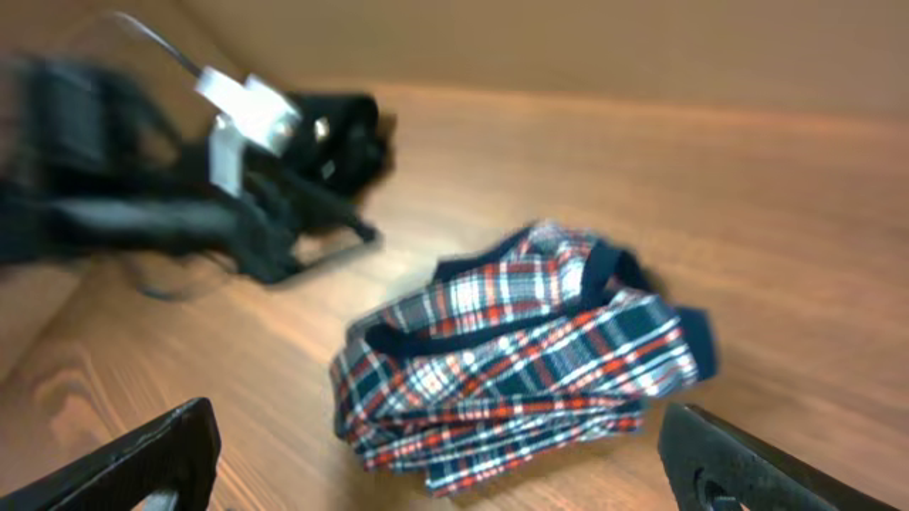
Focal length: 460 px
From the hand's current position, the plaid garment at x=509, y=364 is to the right.
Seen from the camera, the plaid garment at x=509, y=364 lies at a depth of 11.9 inches.
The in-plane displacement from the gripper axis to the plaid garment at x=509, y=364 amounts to 1.5 inches right and 4.7 inches down.
